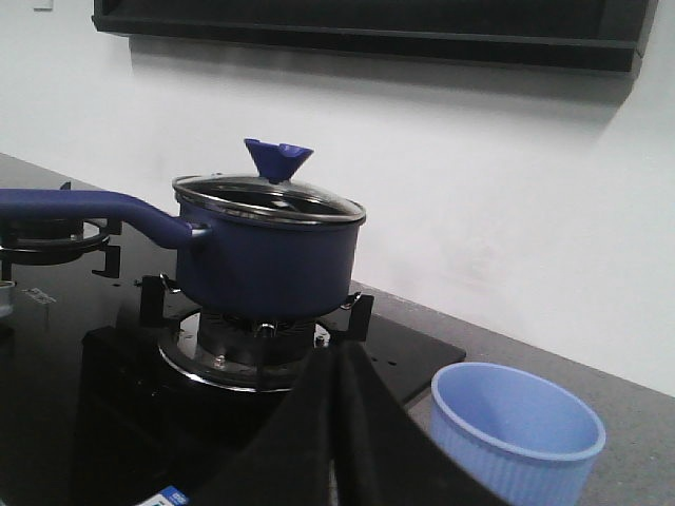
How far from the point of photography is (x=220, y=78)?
33.84 inches

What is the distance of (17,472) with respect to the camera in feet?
0.976

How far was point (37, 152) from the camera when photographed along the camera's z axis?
125.4 cm

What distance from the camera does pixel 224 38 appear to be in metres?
0.754

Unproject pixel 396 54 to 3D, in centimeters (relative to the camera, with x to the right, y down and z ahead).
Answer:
(6.2, -21.5, 59.3)

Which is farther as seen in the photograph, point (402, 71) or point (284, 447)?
point (402, 71)

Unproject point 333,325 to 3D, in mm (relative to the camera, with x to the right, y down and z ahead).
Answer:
(-8, 85, 527)

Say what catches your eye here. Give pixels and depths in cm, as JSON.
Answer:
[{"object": "blue funnel-shaped knob", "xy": [278, 157], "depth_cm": 43.0}, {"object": "long blue handle", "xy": [91, 209], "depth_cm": 32.5}]

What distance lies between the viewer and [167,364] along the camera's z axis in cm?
43.9

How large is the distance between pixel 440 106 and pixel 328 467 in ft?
2.017

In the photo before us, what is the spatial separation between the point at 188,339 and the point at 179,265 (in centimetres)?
7.5

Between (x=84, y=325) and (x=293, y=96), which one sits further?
(x=293, y=96)

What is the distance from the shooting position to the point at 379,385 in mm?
86

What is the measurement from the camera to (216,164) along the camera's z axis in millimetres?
890

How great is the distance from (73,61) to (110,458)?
3.432 ft

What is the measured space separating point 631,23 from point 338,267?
33.2cm

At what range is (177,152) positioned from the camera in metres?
0.949

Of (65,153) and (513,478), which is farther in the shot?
(65,153)
